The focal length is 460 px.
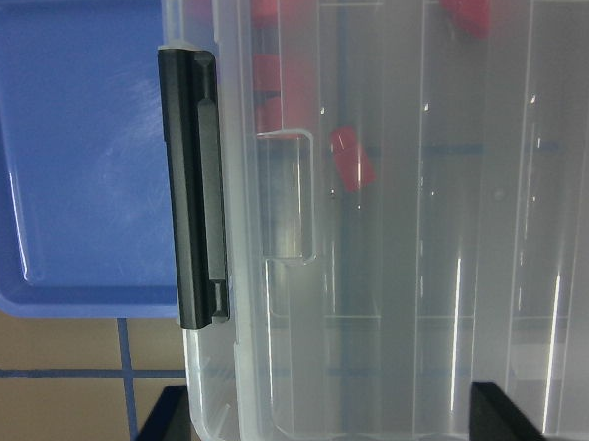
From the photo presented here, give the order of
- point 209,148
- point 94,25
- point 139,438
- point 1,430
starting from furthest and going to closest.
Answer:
point 1,430 > point 94,25 > point 209,148 > point 139,438

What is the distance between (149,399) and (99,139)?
291 millimetres

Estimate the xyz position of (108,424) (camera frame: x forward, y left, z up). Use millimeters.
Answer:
(534, 215, -237)

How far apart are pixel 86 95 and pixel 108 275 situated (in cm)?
18.5

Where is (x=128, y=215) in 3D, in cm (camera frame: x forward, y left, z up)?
(48.0, 17.2, 0.5)

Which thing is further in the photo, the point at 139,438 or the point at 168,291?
the point at 168,291

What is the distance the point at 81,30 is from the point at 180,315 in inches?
12.05

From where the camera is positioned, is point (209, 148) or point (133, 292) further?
point (133, 292)

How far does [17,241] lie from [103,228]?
0.312ft

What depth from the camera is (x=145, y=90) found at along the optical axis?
17.76 inches

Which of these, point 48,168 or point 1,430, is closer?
point 48,168

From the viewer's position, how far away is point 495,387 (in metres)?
0.14

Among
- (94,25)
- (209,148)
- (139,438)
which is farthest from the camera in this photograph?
(94,25)

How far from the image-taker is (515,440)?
0.12 metres

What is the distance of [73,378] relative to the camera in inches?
20.52

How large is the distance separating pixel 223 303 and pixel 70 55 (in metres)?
0.30

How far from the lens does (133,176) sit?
1.544ft

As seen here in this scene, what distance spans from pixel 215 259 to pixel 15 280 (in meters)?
0.31

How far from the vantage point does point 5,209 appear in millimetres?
479

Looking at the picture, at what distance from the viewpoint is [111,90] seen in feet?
1.49

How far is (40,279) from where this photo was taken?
1.642 feet

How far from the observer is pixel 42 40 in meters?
0.45

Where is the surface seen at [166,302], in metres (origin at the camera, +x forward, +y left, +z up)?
(0.468, 0.130, -0.083)
